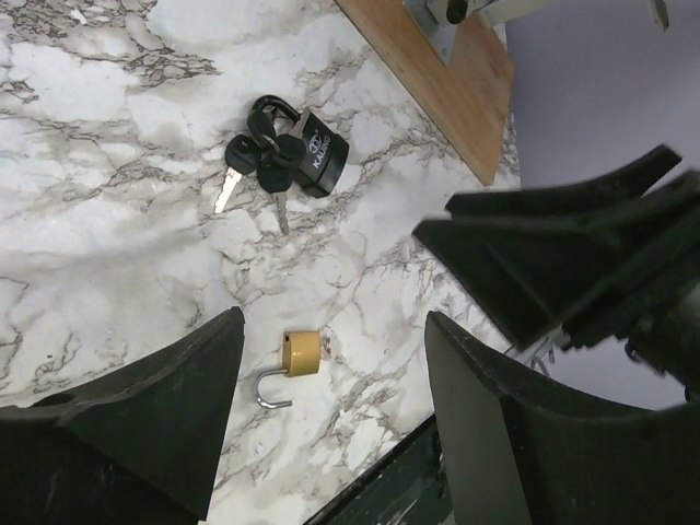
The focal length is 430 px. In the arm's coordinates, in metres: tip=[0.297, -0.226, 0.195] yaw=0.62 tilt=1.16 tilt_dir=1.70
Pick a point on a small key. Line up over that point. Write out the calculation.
Small key: at (244, 153)
Spot straight below the gripper: (134, 311)
Gap right in the picture ≈ 0.070 m
Gap up in the picture ≈ 0.117 m
Picture right, in the arm's axes = (cos(yaw), sin(yaw)) = (cos(0.62), sin(0.62)) = (0.814, 0.581)
Picture up, in the arm's axes = (-sin(yaw), cos(yaw)) = (-0.581, 0.814)
Move = gap right × picture right + gap up × picture up = 0.070 × (0.814, 0.581) + 0.117 × (-0.581, 0.814) = (-0.011, 0.136) m
New position = tip + move = (0.297, -0.226) + (-0.011, 0.136) = (0.286, -0.090) m
Distance to move = √((-0.011)² + 0.136²) = 0.136 m
Lined up before the move (within 0.02 m)? 0.136 ≥ 0.02, so no
